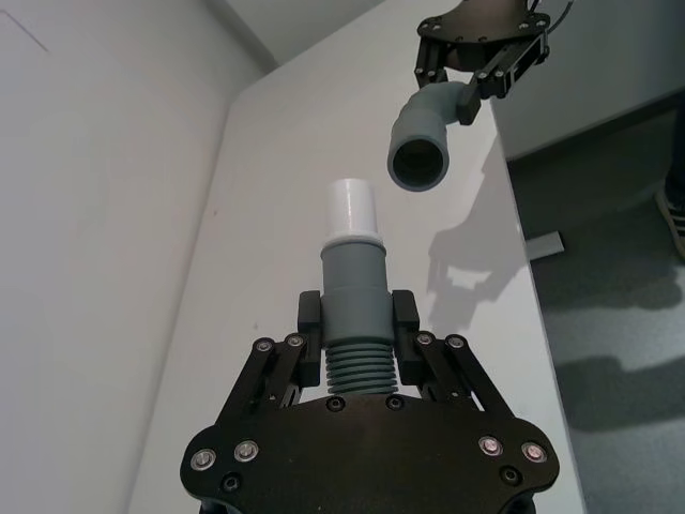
Input: How much more distant from the viewpoint is the surface at (317, 201) than the surface at (416, 172)?
A. 8.0 in B. 18.9 in C. 12.3 in D. 5.2 in
Output: C. 12.3 in
Input: which one is more distant the surface at (390, 405) or the surface at (350, 109)
A. the surface at (390, 405) B. the surface at (350, 109)
Output: B. the surface at (350, 109)
Input: Is the surface at (60, 119) or the surface at (458, 207) the nearer one?
A. the surface at (458, 207) B. the surface at (60, 119)
Output: A. the surface at (458, 207)
Input: Say the depth of the surface at (93, 258).
A. 20.2 in B. 9.8 in C. 29.1 in D. 14.1 in
Output: A. 20.2 in
